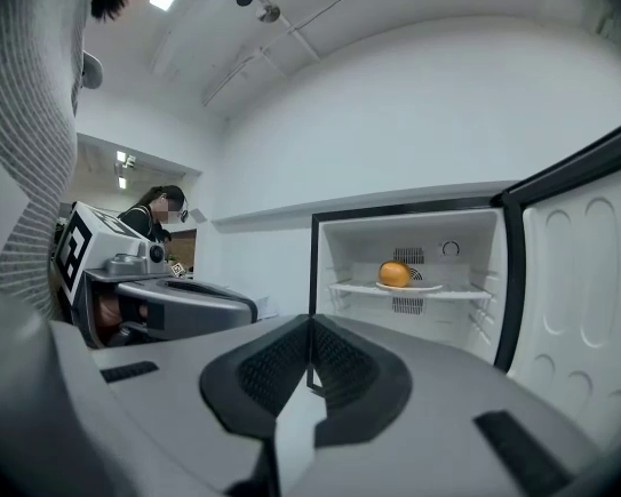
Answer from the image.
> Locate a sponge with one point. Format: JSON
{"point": null}
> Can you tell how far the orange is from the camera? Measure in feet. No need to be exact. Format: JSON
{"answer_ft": 1}
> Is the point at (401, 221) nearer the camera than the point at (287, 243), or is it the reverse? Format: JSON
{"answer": "point at (401, 221)"}
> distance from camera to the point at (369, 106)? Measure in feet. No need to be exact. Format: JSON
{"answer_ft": 3}
